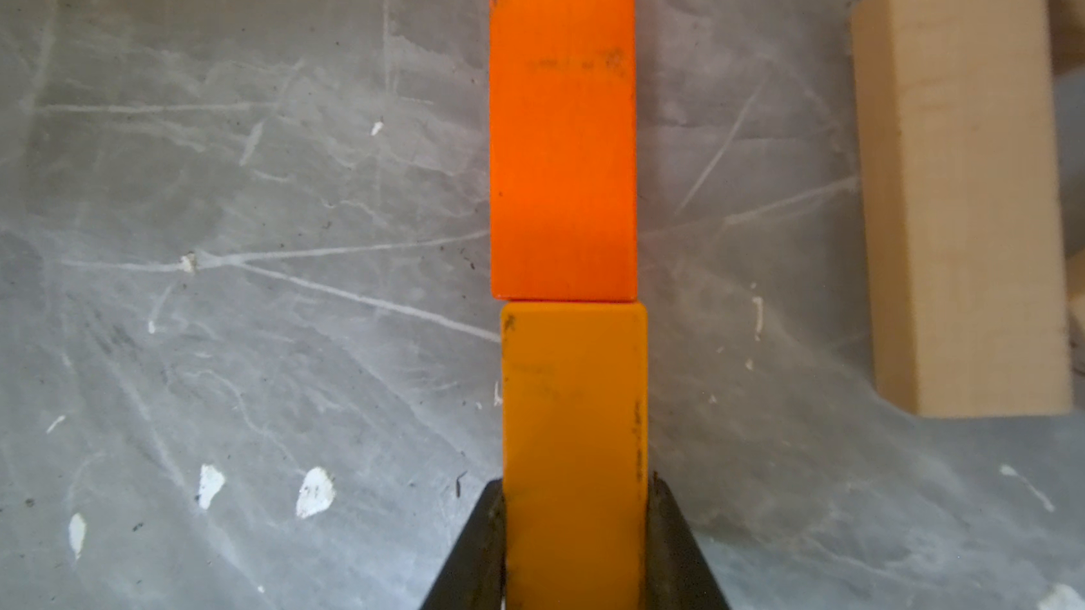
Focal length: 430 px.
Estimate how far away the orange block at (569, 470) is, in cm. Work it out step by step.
Actual size: about 2.6 cm
Edges: (503, 471), (647, 470)
Apparent size = sqrt((647 - 503)^2 + (471 - 470)^2) = 144 px
Distance from the camera = focal length * actual size / apparent size = 430 * 2.6 / 144 = 7.8 cm
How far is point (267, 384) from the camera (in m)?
0.108
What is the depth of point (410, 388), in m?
0.104
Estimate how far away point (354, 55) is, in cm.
10.4
